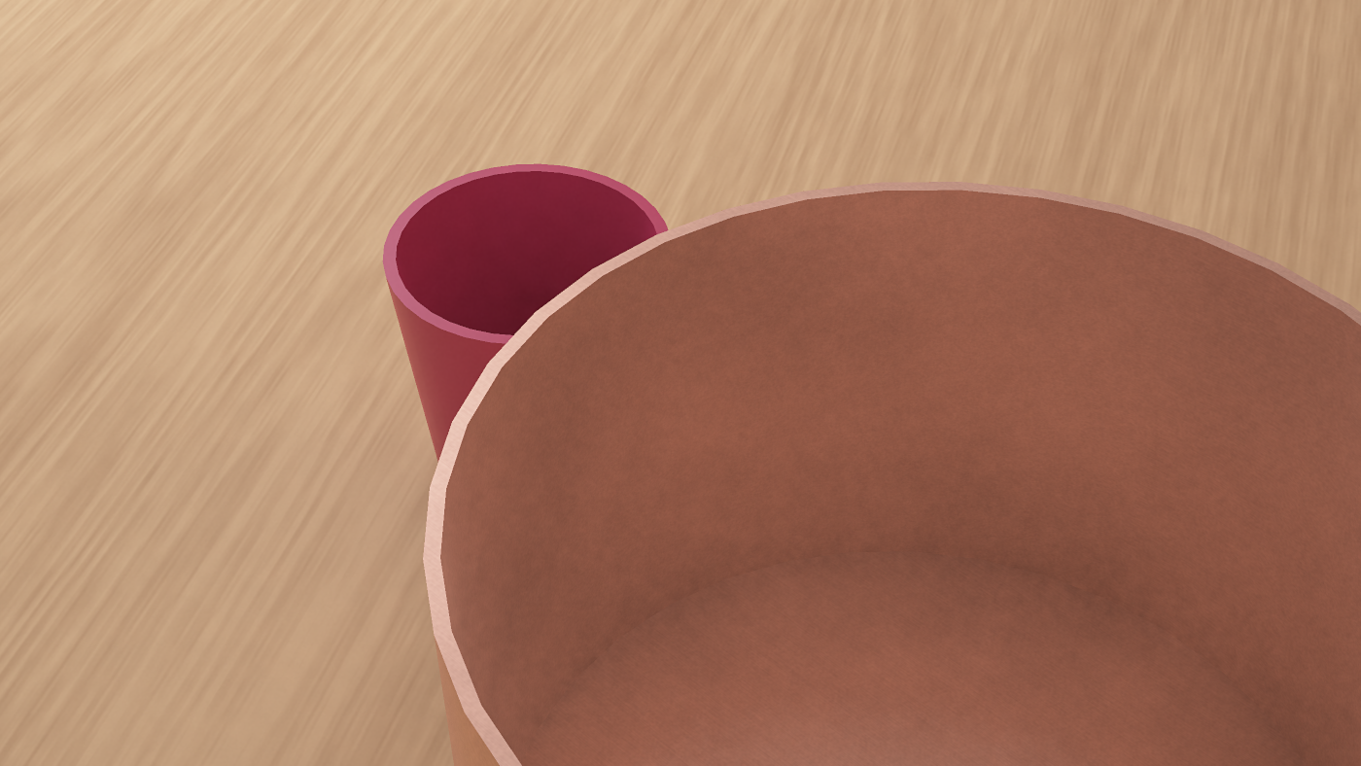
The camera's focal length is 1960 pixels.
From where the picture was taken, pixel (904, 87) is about 65.5 centimeters away.
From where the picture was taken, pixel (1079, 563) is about 48.0 centimeters away.
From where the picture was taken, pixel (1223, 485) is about 43.9 centimeters away.
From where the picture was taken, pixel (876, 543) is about 49.1 centimeters away.
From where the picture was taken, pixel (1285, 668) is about 44.5 centimeters away.
